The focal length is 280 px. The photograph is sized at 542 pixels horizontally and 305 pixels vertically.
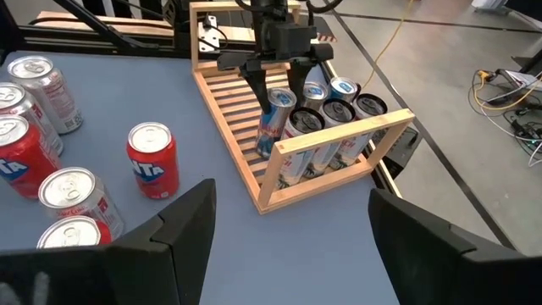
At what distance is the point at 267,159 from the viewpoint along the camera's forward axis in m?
0.54

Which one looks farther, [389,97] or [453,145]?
[389,97]

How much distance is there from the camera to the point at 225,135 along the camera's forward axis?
21.13 inches

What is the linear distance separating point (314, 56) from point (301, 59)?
2.1 centimetres

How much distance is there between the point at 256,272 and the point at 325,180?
199 mm

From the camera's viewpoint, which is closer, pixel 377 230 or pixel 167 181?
pixel 377 230

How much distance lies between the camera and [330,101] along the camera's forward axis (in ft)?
1.44

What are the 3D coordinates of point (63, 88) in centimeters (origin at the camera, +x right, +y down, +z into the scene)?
(-33.7, -10.2, 44.0)

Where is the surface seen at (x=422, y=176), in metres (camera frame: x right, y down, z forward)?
(0.942, 0.157, 1.760)

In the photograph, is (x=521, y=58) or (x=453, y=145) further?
(x=521, y=58)

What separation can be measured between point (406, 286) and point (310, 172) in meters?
0.42

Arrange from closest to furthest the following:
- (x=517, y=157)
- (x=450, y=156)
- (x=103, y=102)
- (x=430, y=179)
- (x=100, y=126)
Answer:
(x=100, y=126)
(x=103, y=102)
(x=430, y=179)
(x=450, y=156)
(x=517, y=157)

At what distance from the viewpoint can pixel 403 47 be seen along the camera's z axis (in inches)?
112.52

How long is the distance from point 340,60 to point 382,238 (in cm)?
252.9

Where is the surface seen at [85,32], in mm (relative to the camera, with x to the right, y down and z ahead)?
(-442, -280, 644)

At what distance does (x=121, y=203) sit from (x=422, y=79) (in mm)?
2744

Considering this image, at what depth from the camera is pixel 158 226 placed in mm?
63

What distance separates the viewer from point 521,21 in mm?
4172

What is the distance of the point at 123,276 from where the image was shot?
0.106 ft

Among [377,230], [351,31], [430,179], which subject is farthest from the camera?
[351,31]

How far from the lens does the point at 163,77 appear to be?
2.068 ft

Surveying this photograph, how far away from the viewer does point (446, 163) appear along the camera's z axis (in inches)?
74.35

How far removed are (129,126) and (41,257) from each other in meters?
0.56
